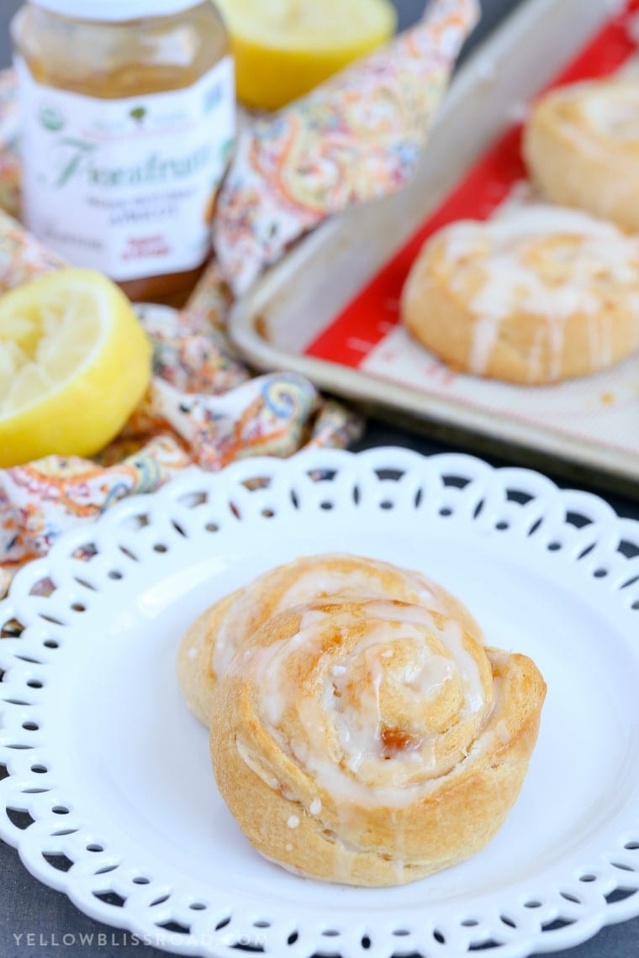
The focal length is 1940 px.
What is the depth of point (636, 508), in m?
0.599
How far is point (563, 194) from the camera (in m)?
0.741
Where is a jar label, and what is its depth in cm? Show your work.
Position in the image: (126, 173)
Edge pixels: (23, 192), (230, 152)
Size in the image = sqrt((230 - 23)^2 + (192 - 152)^2) = 211 px
Physical size: about 7.0 cm
Depth = focal length * physical size / size in the image = 1940 * 7.0 / 211 = 64.4 cm
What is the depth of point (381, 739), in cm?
44.8
